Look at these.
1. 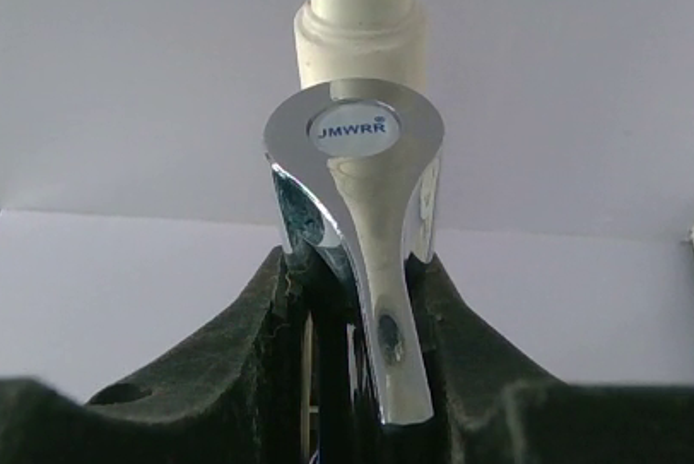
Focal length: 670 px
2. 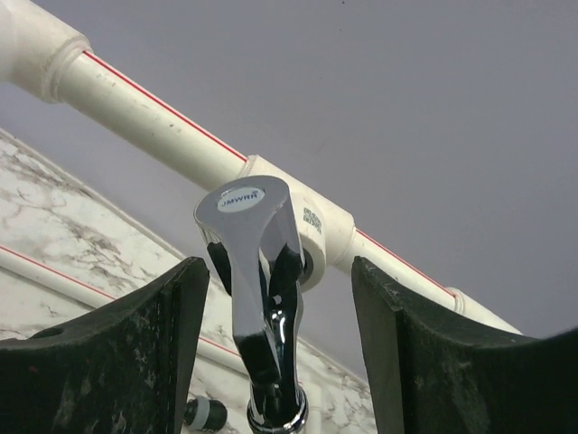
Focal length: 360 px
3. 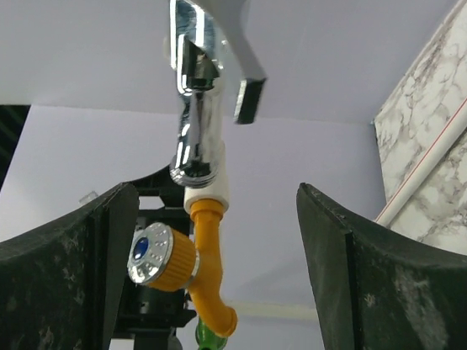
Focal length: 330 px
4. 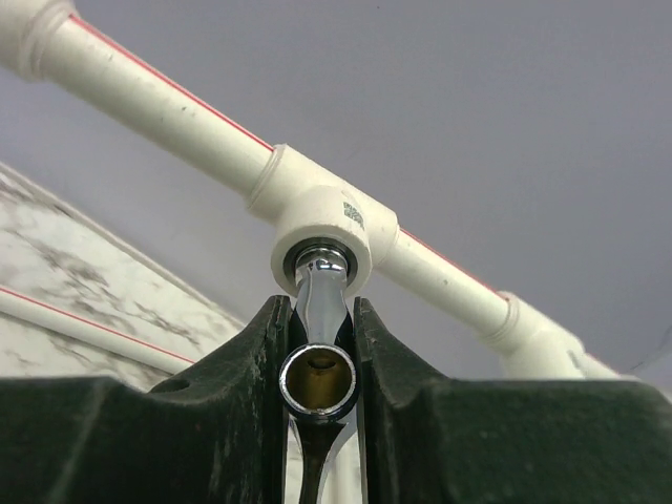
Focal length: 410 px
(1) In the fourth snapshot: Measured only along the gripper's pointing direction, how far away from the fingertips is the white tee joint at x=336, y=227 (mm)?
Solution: around 15 mm
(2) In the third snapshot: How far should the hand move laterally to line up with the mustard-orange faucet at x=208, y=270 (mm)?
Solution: left 8 mm
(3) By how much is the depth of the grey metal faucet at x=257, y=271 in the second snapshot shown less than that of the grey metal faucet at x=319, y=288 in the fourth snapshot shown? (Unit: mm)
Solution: 47 mm
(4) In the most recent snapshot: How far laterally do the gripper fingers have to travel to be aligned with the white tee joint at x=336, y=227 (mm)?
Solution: right 5 mm
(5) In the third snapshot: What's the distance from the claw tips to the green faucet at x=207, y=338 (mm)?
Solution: around 250 mm
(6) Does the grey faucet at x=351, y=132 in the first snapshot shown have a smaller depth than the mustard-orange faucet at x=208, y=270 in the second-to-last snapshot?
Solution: yep
